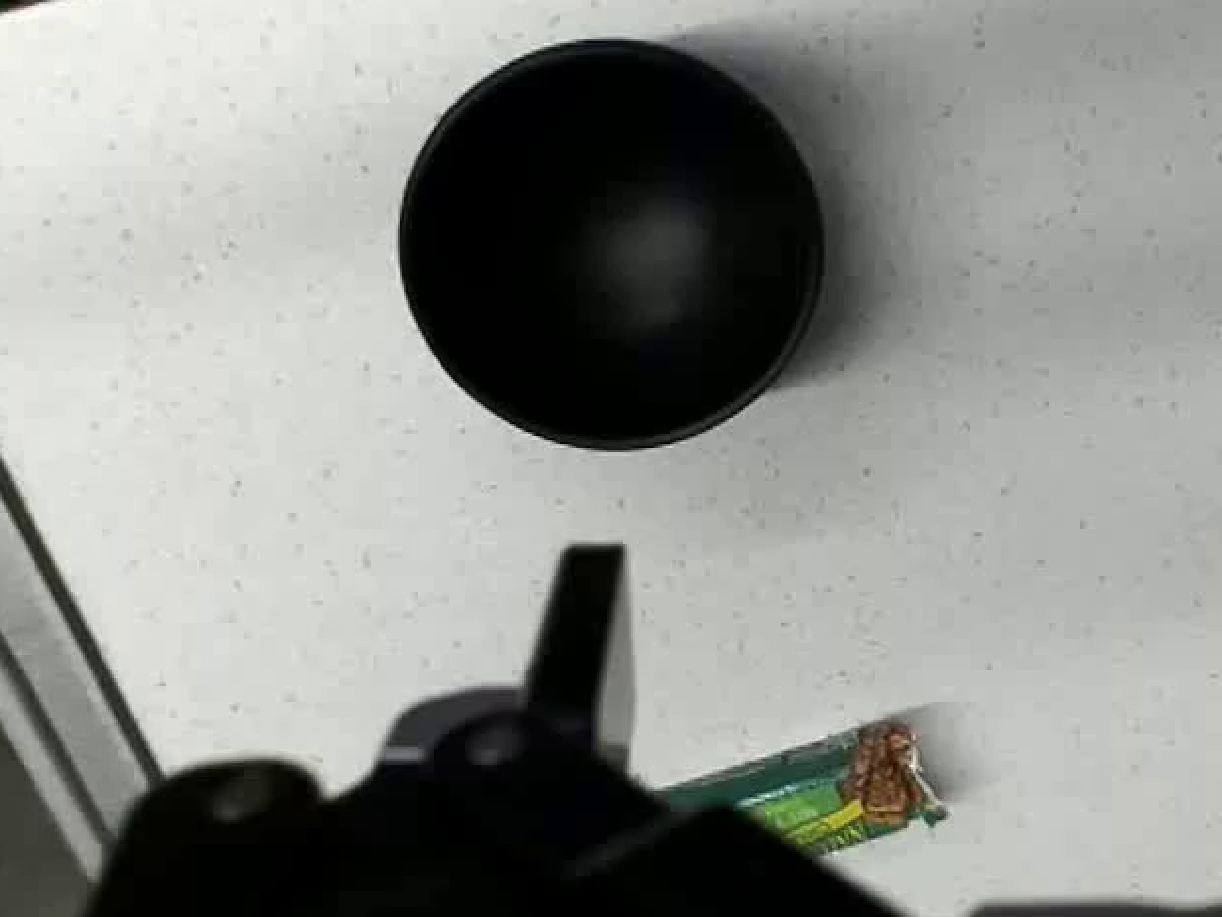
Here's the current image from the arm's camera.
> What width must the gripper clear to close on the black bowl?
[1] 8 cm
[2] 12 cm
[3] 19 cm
2
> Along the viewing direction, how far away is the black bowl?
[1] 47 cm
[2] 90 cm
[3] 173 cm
1
